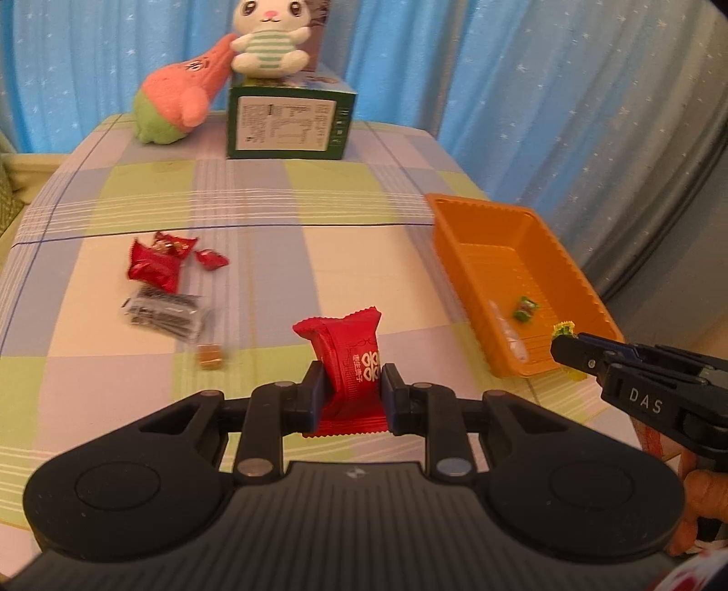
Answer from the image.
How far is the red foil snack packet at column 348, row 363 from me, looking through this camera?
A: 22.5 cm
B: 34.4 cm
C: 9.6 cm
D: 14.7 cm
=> D
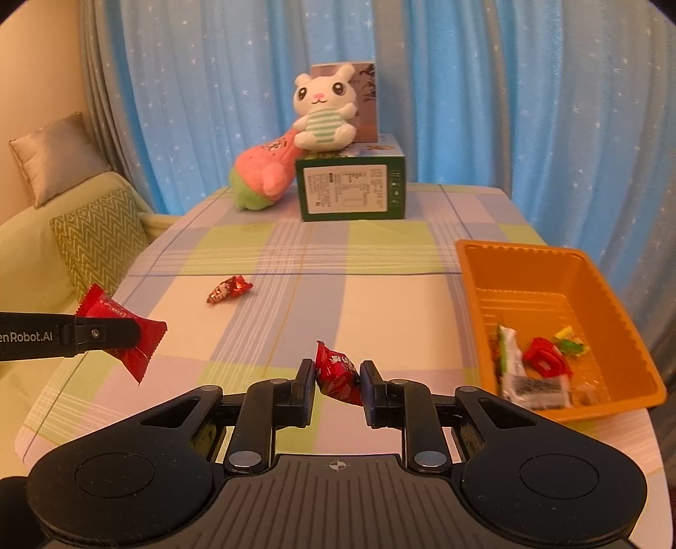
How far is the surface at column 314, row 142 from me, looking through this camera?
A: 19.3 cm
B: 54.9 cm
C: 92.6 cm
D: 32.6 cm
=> B
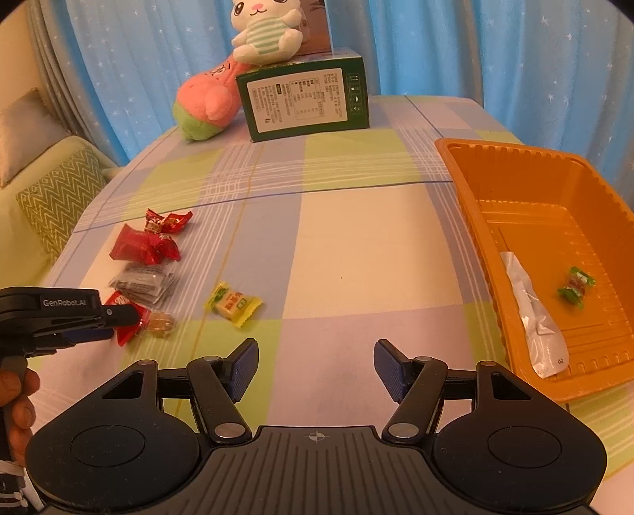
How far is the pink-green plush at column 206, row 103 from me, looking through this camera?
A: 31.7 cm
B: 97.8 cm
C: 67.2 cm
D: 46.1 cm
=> D
